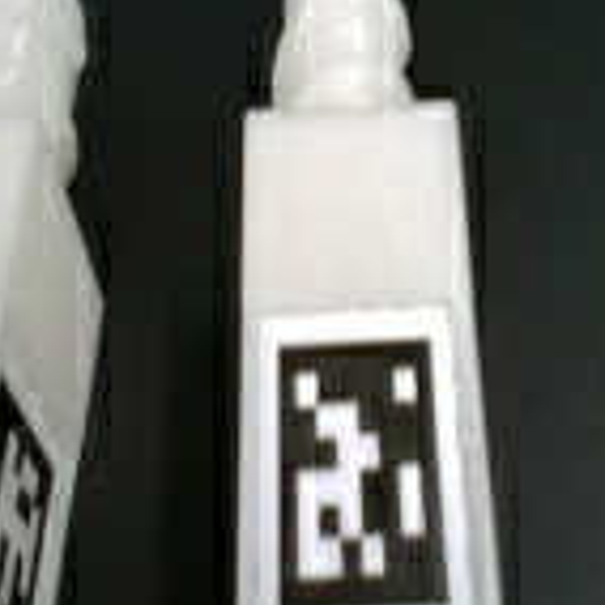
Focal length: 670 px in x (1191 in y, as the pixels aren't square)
Operator: For this image, determine the depth of the surface at (27, 342). (Unit: centimetres) Format: JSON
Robot: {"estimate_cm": 9.6}
Operator: distance camera the surface at (91, 504)
(Unit: centimetres) Format: JSON
Robot: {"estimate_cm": 11.2}
Operator: Need depth of the surface at (44, 538) from the camera. (Unit: centimetres) Format: JSON
Robot: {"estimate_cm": 10.3}
Operator: Compare the depth of the surface at (602, 134) and the surface at (40, 432); which is closer to the camera? Format: JSON
Robot: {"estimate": "surface at (40, 432)"}
Operator: Estimate how far from the lens the surface at (534, 168) is. (Unit: centimetres) Format: JSON
Robot: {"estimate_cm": 12.7}
Operator: The surface at (249, 91): more than 33 cm from the lens or not? Format: JSON
Robot: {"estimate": false}
Operator: What's the length of the vector from the surface at (602, 134) to the surface at (44, 538)? (Unit: centimetres) Format: JSON
Robot: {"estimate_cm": 10.7}
